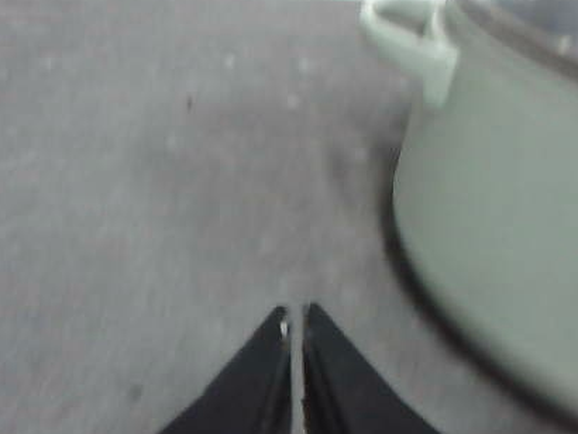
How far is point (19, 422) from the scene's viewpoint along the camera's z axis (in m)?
0.246

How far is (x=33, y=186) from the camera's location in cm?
36.5

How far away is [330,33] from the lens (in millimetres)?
618

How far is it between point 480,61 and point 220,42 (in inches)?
14.67

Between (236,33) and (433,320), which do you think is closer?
(433,320)

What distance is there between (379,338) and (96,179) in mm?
190

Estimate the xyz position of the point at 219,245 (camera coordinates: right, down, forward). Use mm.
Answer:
(-36, 15, 338)

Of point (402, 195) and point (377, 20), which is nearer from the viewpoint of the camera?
point (377, 20)

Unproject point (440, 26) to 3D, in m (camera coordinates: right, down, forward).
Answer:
(0.065, -0.082, 0.268)

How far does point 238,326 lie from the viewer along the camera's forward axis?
29.3cm

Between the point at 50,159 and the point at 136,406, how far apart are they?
0.190 metres

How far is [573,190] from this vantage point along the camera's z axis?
0.210 metres

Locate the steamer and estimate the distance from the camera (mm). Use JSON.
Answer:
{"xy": [570, 183], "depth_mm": 210}

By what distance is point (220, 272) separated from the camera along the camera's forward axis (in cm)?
32.1

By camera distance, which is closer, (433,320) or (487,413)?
(487,413)

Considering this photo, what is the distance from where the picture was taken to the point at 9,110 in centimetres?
43.3

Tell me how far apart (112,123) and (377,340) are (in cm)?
24.2

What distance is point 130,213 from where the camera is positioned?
0.353 m
